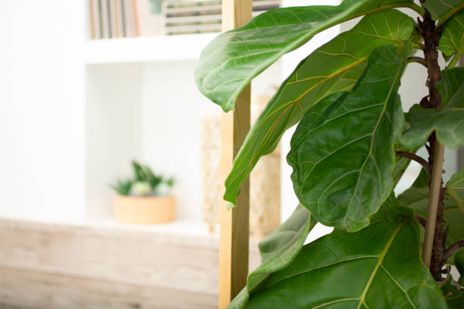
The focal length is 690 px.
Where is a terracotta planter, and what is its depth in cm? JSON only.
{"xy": [144, 209], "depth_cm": 199.6}
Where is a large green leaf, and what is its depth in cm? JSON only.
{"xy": [317, 85], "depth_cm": 109.7}
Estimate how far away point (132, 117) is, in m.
2.24
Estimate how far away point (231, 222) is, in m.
1.17
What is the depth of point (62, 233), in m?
1.99
